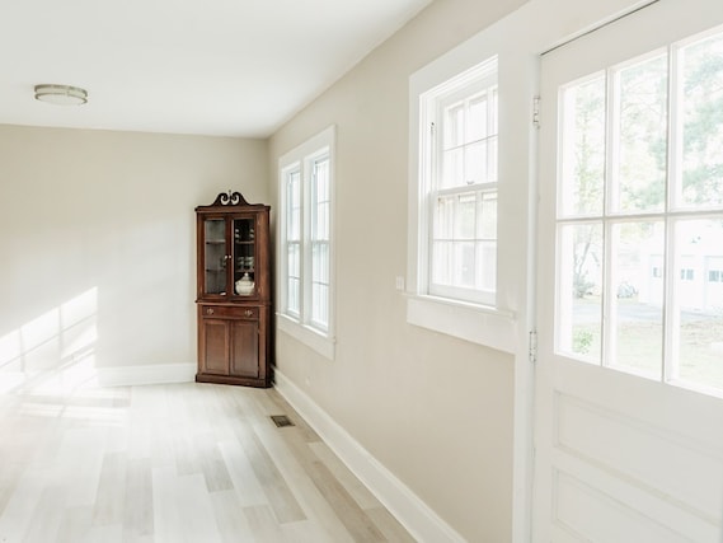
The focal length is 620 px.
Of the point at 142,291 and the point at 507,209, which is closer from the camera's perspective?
the point at 507,209

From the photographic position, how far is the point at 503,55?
2240 mm

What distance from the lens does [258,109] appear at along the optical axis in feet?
17.1

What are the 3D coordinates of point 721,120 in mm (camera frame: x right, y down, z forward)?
(845, -355, 1426)

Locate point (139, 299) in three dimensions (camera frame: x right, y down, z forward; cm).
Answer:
(-226, 28, 632)

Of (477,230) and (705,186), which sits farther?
(477,230)

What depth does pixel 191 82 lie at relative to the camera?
14.2 feet

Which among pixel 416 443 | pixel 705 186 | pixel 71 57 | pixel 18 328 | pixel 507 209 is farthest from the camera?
pixel 18 328

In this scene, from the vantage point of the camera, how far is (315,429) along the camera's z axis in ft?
15.3

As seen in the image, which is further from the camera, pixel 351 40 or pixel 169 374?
pixel 169 374

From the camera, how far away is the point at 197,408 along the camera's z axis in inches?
207

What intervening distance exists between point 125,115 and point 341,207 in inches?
98.5

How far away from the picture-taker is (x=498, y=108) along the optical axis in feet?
7.43

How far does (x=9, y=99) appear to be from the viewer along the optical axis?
4.89 metres

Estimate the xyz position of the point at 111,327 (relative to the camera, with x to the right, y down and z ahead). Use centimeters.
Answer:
(-251, 56, 625)

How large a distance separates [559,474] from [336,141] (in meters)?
2.88

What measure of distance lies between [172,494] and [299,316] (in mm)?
2200

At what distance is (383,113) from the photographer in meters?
3.45

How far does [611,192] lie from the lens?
5.83 feet

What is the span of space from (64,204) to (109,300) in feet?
3.40

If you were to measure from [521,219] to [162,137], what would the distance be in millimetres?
5086

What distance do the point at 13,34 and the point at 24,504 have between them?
2.51 meters

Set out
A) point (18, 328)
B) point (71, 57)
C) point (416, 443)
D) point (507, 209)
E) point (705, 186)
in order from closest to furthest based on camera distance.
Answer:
point (705, 186), point (507, 209), point (416, 443), point (71, 57), point (18, 328)
